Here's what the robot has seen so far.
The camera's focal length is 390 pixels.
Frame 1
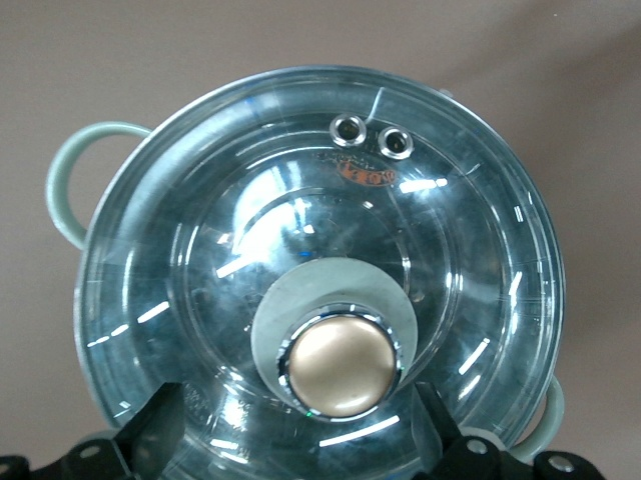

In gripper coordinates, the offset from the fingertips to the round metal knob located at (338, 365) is 1.5 centimeters to the right, 2.2 centimeters up and 2.7 centimeters back.
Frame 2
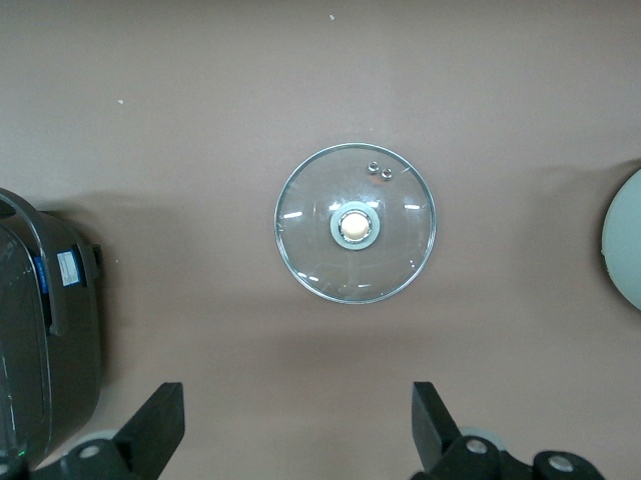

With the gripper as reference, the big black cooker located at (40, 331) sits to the left.
